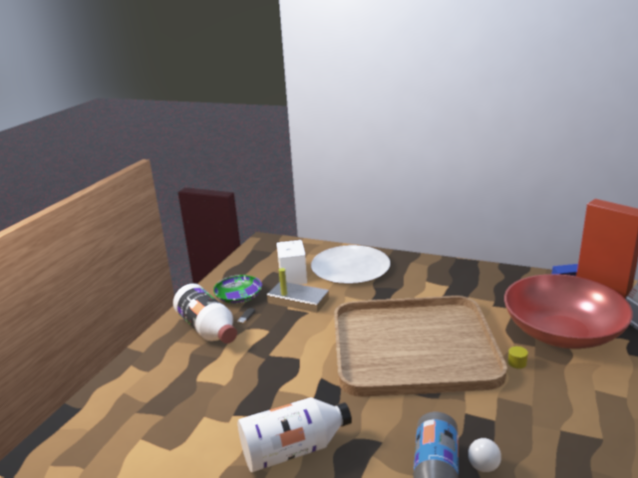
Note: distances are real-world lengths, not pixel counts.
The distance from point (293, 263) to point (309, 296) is 89 millimeters.
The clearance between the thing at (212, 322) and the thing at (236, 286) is 20 millimeters.
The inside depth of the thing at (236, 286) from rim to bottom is 20 millimeters.
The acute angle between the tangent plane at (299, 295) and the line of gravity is 89°.
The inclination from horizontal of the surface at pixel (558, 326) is 0°.
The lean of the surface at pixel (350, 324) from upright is 90°.
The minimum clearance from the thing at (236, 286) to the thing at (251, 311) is 17 millimeters.
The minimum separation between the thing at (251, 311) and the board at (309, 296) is 35 millimeters.
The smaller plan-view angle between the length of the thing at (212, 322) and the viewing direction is 35°.
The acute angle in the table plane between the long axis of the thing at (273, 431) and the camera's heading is 70°.
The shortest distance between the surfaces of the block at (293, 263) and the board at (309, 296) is 12 millimeters.
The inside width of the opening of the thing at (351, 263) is 160 millimeters.
